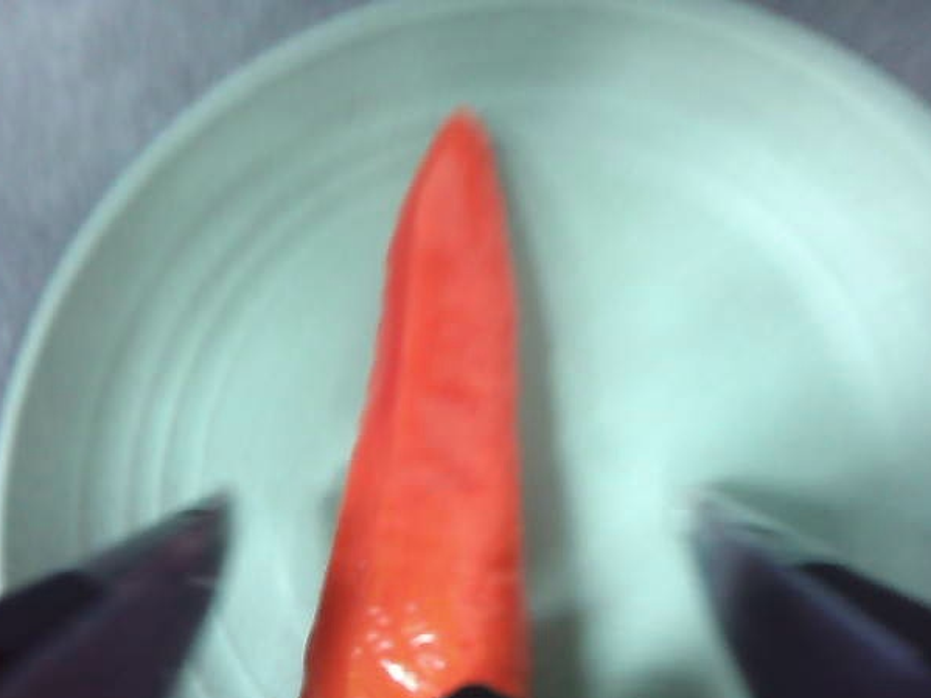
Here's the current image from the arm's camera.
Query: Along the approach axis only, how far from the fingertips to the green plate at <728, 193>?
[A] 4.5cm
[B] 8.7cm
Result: A
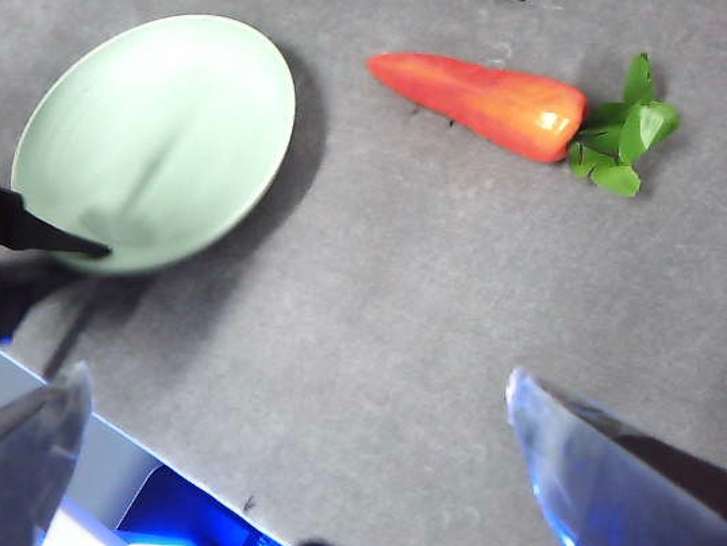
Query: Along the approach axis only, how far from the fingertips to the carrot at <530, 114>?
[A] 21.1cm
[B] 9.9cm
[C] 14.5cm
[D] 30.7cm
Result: A
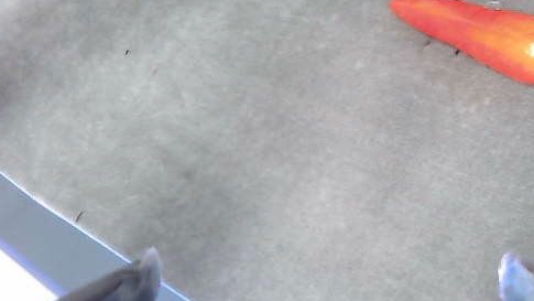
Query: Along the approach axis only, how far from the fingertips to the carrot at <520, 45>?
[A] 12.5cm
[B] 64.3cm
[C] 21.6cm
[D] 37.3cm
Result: C
